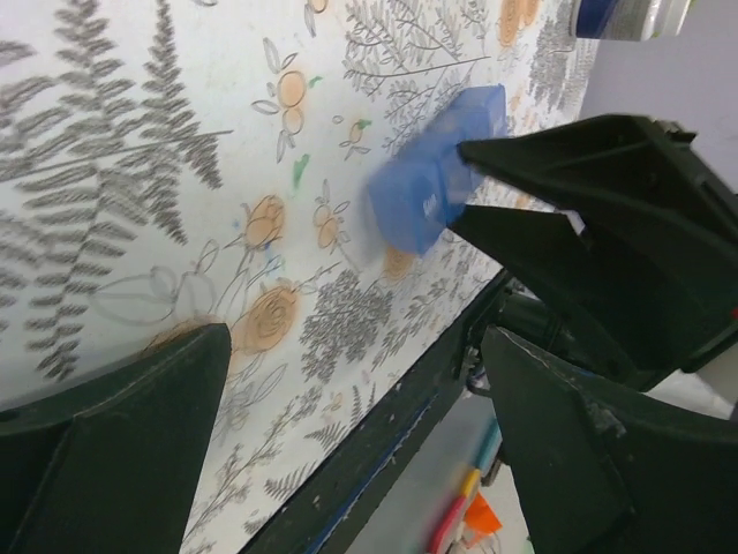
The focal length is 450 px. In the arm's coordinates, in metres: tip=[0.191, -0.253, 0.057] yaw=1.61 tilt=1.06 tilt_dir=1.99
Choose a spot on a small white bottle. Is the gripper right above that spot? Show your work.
Small white bottle: pixel (605, 20)
Spot straight below the gripper: (264, 301)
Error right in the picture ~ 0.404 m
Error up in the picture ~ 0.086 m
Picture right, in the arm's axes = (cos(yaw), sin(yaw)) = (cos(1.61), sin(1.61)) = (-0.039, 0.999)
Picture up, in the arm's axes = (-sin(yaw), cos(yaw)) = (-0.999, -0.039)
Move = error right * picture right + error up * picture up = 0.404 * (-0.039, 0.999) + 0.086 * (-0.999, -0.039) = (-0.102, 0.400) m
New position = tip + move = (0.191, -0.253) + (-0.102, 0.400) = (0.089, 0.147) m
Distance to move = sqrt((-0.102)**2 + 0.400**2) = 0.413 m
Lined up (within 0.02 m)? 0.413 >= 0.02, so no
